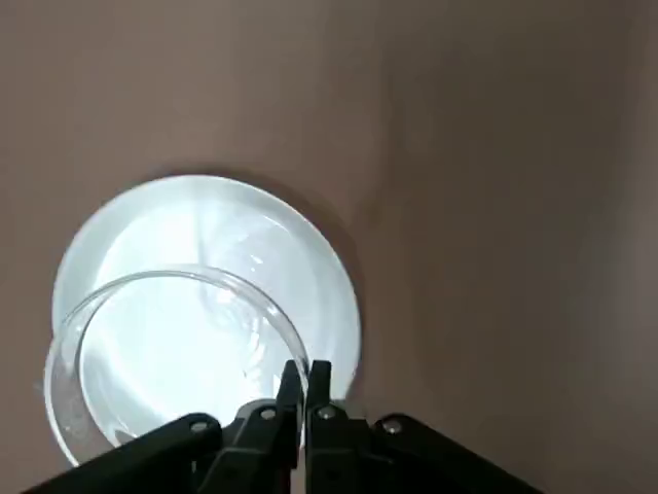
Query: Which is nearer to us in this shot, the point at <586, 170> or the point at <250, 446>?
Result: The point at <250, 446>
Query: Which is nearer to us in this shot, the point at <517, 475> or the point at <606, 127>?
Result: The point at <606, 127>
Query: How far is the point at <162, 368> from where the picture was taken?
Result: Approximately 9.5 in
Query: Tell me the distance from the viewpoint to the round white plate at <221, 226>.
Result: Approximately 9.5 in
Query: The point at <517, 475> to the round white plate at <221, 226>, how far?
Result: Approximately 9.9 in
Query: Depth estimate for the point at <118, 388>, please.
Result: Approximately 9.2 in
